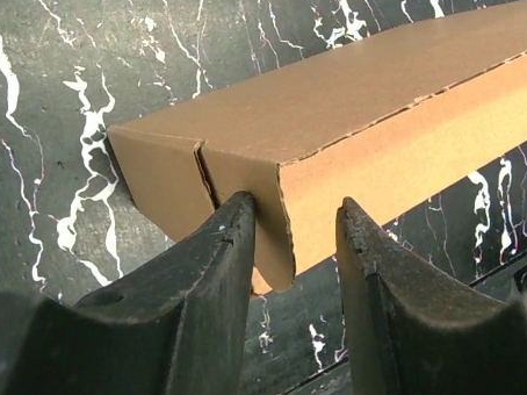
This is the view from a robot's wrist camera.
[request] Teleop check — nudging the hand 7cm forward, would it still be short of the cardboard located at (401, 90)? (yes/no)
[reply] No.
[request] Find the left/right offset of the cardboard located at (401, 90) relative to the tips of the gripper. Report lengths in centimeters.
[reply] Right 3.9cm.
